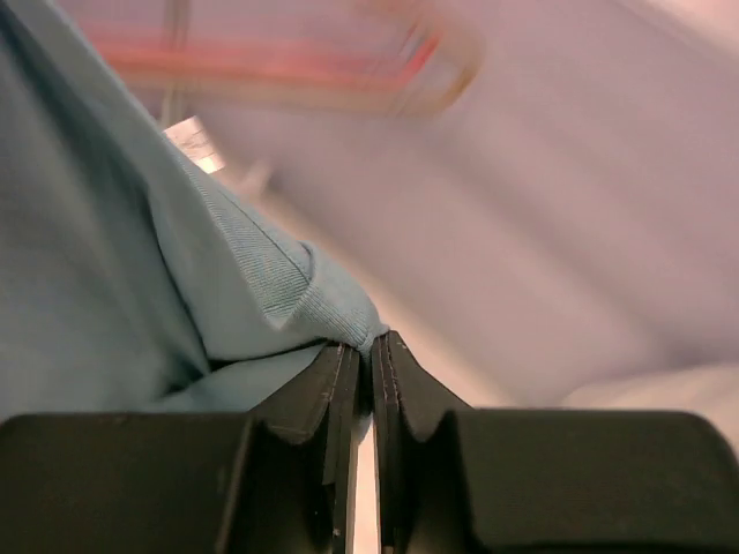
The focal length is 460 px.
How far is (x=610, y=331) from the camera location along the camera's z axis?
546 millimetres

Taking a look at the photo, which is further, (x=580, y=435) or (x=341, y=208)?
(x=341, y=208)

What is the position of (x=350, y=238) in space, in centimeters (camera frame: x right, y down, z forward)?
(-2.4, -5.8, 72.1)

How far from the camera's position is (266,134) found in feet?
2.331

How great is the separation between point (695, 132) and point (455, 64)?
9.33 inches

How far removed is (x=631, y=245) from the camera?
0.481 m

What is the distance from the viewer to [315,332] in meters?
0.127

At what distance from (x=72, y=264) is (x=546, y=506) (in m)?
0.170

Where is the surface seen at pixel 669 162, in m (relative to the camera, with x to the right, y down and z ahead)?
(0.284, -0.106, 0.421)

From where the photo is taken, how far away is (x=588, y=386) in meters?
0.602

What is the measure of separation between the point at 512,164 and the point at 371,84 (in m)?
0.197

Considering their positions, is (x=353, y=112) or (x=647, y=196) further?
(x=353, y=112)

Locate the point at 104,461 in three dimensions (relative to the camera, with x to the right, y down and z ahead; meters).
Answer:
(-0.018, 0.013, 0.031)

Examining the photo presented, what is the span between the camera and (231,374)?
150 mm

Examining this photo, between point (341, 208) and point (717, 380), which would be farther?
point (341, 208)

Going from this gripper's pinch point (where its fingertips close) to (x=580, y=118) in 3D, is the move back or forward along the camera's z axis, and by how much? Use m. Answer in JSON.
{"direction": "forward", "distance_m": 0.296}

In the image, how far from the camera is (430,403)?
0.082m

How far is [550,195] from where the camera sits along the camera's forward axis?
1.652 ft

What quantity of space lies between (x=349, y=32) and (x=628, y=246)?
39.9cm

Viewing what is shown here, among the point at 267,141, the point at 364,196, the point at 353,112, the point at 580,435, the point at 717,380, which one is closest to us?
the point at 580,435

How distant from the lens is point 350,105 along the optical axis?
590mm

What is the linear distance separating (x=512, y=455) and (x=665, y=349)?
0.593 m

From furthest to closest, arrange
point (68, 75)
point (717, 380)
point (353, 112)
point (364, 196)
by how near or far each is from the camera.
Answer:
point (364, 196), point (353, 112), point (717, 380), point (68, 75)

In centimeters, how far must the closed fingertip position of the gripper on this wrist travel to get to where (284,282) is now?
3.6

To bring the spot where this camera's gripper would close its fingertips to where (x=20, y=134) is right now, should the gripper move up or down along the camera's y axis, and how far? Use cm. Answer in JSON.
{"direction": "up", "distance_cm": 6.7}

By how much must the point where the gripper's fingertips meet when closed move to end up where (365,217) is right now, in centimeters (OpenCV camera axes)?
(0.0, -10.7, 53.1)
